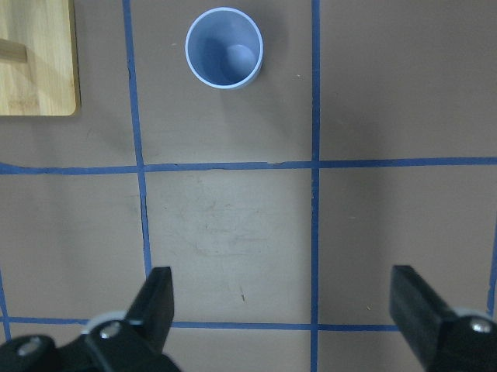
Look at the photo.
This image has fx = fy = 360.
Operator: How far forward is the small pale lavender-blue plastic cup, measured from the fingertips along where the gripper points?
A. 33.5 cm
B. 16.8 cm
C. 23.8 cm
Robot: A
Operator: What two moves in the plane perpendicular to the gripper's axis would put the TCP in line with the small pale lavender-blue plastic cup?
A. right 5.9 cm and up 15.0 cm
B. right 5.9 cm and down 15.0 cm
C. left 5.9 cm and down 15.0 cm
D. left 5.9 cm and up 15.0 cm
Robot: D
